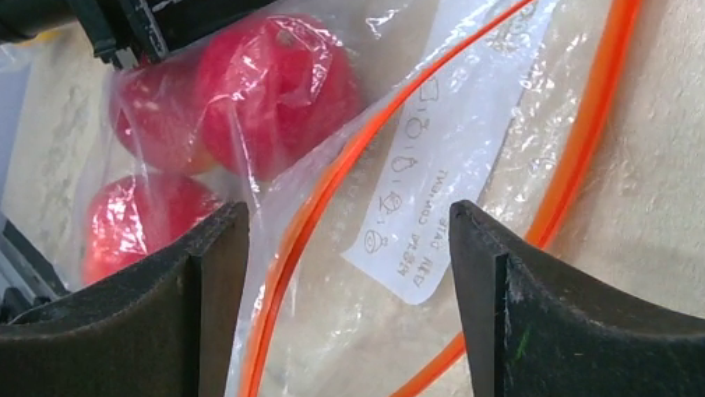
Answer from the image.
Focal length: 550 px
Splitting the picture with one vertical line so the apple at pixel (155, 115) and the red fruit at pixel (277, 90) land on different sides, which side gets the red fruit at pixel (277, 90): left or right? right
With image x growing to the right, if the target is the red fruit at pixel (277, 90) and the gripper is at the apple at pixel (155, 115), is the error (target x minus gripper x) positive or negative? positive
